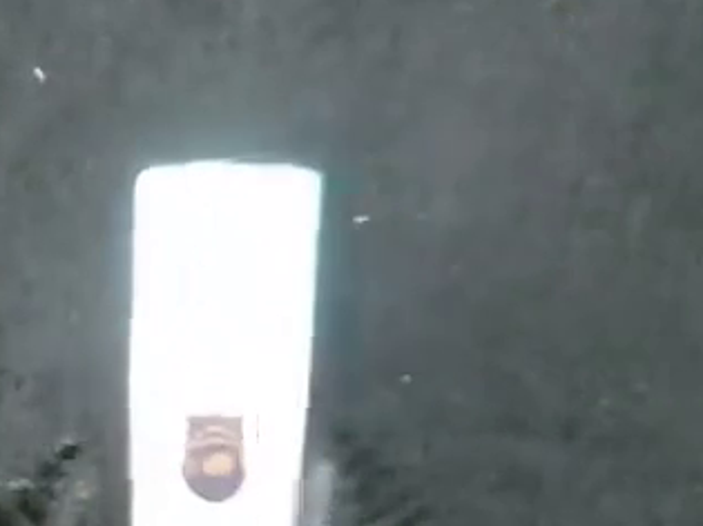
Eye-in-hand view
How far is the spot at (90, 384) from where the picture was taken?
roughly 4.7 in
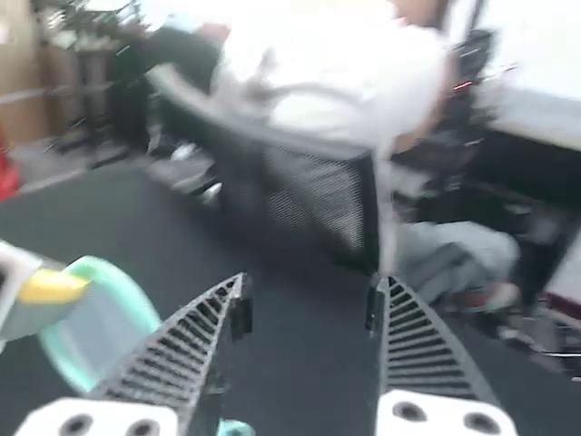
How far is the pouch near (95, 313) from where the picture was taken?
roughly 9.4 in
